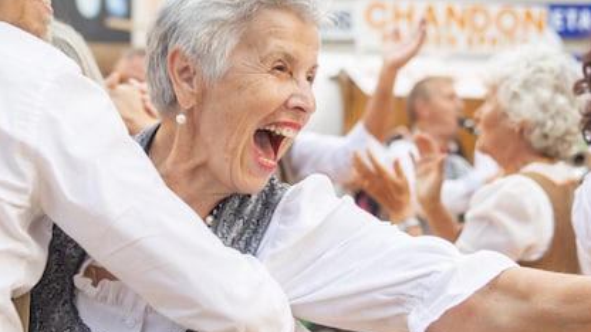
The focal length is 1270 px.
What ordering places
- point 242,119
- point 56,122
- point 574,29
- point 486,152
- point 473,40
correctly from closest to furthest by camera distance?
1. point 56,122
2. point 242,119
3. point 486,152
4. point 473,40
5. point 574,29

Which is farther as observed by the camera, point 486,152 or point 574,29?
point 574,29

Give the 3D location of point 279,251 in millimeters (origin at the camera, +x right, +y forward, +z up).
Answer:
(-30, 2314, -156)

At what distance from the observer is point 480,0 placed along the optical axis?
19015 mm

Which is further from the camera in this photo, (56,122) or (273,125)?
(273,125)

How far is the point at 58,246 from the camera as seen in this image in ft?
7.86

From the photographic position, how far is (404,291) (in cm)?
226

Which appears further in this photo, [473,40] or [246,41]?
[473,40]

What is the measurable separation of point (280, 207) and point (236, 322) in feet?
1.31

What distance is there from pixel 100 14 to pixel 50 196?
11.7 m

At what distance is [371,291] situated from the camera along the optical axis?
7.45 ft

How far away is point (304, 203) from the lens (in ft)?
7.85

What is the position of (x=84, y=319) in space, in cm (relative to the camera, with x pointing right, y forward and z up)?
(-39, 233, -28)

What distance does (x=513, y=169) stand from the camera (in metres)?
4.47

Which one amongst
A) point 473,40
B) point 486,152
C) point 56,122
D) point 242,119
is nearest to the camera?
point 56,122

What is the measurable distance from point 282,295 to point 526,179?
205 centimetres

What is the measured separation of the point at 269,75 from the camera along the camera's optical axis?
2390mm

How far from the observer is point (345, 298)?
2.28 metres

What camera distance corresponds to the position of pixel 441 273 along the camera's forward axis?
2247 millimetres

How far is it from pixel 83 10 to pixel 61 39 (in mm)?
9960

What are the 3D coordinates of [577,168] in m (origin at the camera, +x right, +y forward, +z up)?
(1.08, 4.86, -0.01)

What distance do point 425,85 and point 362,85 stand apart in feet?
10.1

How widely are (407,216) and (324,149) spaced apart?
3.97 ft
